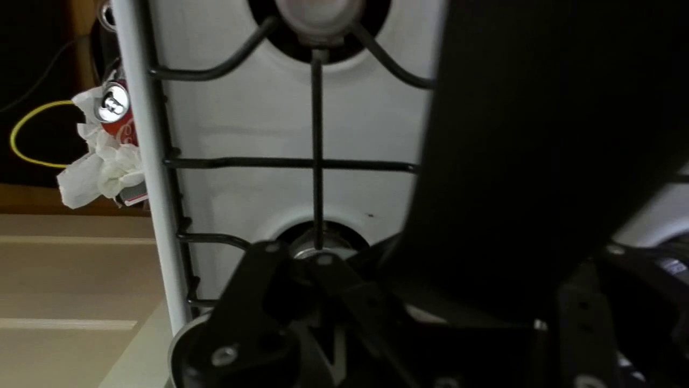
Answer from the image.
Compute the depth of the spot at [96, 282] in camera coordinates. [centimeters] around 103.5cm
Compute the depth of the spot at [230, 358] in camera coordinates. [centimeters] around 8.4cm
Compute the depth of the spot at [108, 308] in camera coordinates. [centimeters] around 94.0cm
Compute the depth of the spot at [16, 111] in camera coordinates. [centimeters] around 123.4cm
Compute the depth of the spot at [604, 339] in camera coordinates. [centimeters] around 8.4cm
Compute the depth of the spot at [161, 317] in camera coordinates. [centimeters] around 66.4cm
